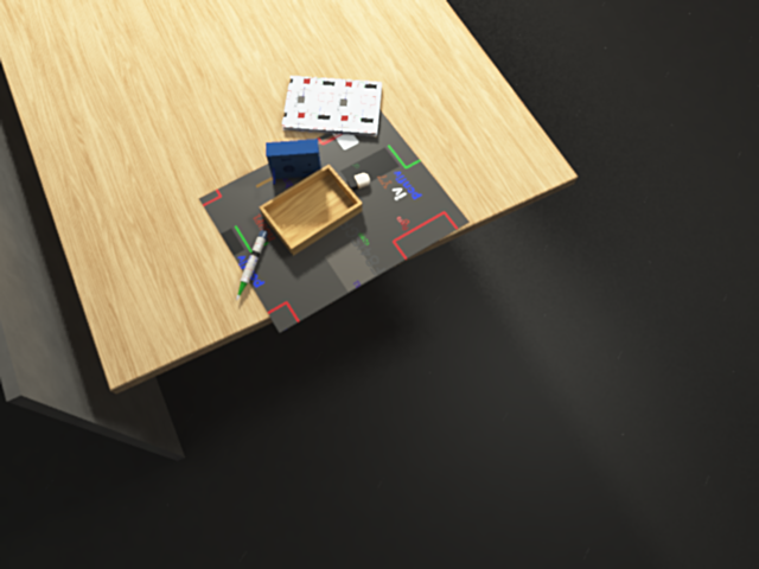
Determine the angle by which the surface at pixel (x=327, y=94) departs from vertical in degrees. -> 90°
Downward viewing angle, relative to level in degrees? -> 67°
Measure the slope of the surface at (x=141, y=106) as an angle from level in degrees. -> 0°
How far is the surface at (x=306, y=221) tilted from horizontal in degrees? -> 0°
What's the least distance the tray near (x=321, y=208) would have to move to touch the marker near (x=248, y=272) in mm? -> 15 millimetres
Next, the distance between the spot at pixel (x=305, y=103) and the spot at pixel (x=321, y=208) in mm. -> 246 millimetres
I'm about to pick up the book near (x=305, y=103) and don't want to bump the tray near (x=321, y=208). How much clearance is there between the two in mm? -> 94 millimetres
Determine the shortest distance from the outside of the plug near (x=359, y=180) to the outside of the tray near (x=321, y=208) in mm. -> 8 millimetres
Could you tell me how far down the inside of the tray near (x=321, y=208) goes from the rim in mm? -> 24 millimetres
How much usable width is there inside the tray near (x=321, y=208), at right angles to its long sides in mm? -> 97 millimetres
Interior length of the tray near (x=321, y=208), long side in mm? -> 148 millimetres
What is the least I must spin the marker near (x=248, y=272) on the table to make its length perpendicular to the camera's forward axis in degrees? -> 75°
